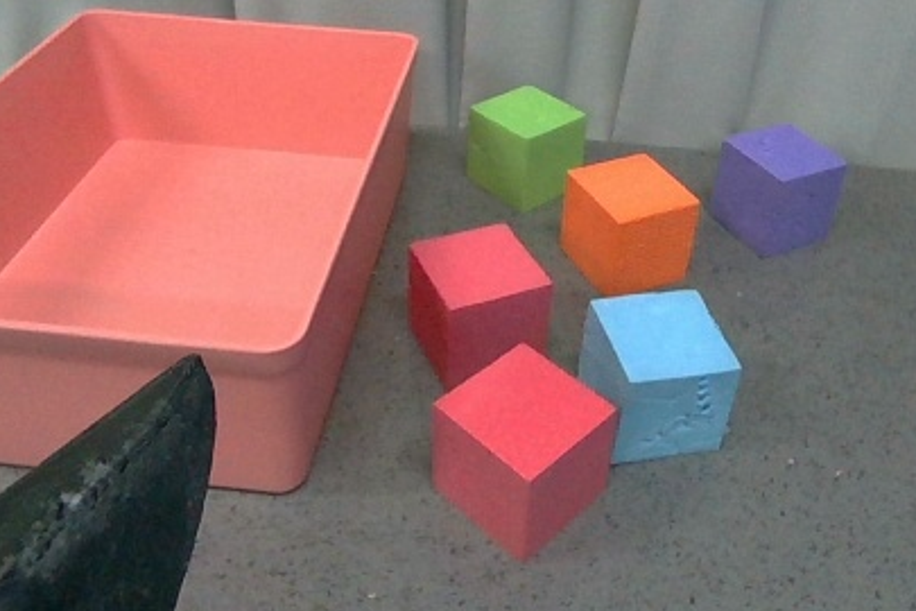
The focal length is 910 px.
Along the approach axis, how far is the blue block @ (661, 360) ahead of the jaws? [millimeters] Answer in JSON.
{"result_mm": 262}
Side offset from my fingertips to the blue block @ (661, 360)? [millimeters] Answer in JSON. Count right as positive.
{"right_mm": 68}
